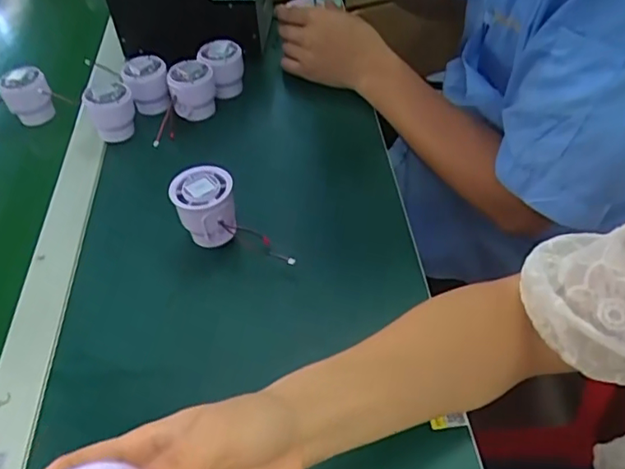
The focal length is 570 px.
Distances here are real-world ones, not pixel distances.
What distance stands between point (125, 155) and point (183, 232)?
15.2cm

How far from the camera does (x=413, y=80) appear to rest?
59.8 centimetres

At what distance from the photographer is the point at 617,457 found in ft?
1.598

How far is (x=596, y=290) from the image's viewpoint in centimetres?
33.1

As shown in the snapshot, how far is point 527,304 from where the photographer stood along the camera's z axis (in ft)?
1.215

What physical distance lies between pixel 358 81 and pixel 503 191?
204 millimetres

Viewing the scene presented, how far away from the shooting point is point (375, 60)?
1.901ft

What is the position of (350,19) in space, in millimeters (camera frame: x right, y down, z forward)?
(39, -221, 581)

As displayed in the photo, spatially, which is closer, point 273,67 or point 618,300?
point 618,300

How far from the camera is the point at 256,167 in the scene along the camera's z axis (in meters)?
0.670

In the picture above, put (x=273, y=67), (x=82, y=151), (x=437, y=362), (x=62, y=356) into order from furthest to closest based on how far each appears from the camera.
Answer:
1. (x=273, y=67)
2. (x=82, y=151)
3. (x=62, y=356)
4. (x=437, y=362)

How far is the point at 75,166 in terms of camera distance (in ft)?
1.969

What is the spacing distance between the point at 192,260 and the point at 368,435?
24.4cm

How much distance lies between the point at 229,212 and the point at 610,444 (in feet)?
1.291

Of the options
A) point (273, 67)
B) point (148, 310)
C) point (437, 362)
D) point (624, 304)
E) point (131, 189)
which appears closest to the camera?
point (624, 304)

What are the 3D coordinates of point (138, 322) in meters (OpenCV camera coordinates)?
(-0.147, 0.075, 0.479)

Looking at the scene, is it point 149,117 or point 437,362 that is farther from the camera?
point 149,117

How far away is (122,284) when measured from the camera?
48.5 cm

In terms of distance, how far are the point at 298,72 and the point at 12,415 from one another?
46.2 cm

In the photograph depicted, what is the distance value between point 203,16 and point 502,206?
1.313 feet

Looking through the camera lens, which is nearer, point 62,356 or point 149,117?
point 62,356

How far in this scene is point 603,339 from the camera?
1.078 feet

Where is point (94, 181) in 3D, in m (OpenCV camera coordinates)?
(-0.222, -0.054, 0.577)
